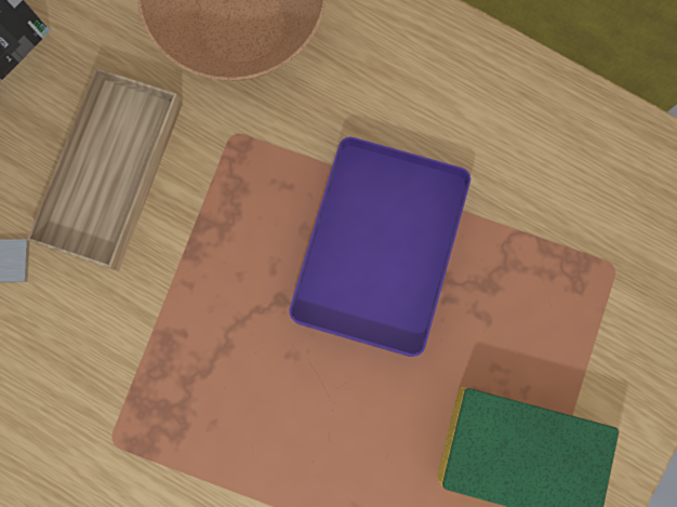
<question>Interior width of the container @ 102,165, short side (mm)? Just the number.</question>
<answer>56</answer>
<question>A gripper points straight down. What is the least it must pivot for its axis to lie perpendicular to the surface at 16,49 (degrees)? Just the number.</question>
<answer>90</answer>
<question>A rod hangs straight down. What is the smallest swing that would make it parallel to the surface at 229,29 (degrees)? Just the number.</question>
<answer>90</answer>
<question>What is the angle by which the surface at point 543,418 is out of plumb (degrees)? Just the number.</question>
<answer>90</answer>
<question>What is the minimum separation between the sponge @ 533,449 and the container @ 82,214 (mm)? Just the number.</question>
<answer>244</answer>
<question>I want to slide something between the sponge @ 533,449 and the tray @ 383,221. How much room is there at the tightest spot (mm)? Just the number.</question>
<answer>35</answer>
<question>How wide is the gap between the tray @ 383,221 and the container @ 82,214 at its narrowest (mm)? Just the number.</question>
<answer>117</answer>
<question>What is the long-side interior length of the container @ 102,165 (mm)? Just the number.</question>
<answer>124</answer>
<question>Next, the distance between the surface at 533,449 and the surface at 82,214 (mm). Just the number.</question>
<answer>338</answer>
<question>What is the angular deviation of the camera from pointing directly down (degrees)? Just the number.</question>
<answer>9</answer>
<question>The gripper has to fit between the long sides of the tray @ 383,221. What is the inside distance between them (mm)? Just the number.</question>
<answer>90</answer>
